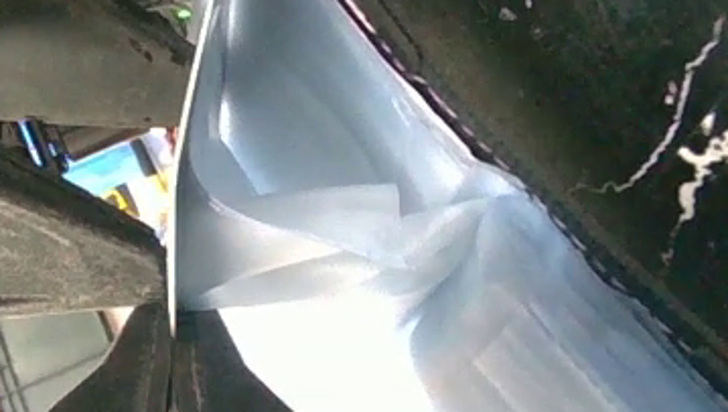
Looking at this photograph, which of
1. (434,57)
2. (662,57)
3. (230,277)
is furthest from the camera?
(434,57)

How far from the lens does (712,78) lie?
91 millimetres

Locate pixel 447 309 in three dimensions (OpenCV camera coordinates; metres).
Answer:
(0.010, 0.013, 0.113)

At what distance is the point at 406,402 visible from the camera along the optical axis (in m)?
0.122

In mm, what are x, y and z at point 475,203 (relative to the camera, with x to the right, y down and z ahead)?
(12, 0, 108)

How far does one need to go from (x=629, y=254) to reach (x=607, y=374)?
0.076 ft

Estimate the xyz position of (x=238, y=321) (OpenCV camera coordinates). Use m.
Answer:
(-0.020, 0.018, 0.136)

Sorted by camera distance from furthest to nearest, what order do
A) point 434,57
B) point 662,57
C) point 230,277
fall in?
1. point 434,57
2. point 230,277
3. point 662,57

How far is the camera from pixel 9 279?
0.410ft

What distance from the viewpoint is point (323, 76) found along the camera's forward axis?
0.423ft

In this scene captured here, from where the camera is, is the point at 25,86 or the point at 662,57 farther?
the point at 25,86

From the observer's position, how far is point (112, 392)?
0.093m

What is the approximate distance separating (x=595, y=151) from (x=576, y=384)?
0.029m

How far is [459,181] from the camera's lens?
0.111m

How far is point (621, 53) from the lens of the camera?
0.333 ft

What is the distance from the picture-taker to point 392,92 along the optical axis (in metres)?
0.121

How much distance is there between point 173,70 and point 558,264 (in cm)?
7.8

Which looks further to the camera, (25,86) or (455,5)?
(25,86)

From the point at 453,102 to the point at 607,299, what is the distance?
35mm

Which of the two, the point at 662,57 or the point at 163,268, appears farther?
the point at 163,268

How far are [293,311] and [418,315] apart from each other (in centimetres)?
2.1

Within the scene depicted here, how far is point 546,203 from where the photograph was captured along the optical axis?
10.6cm
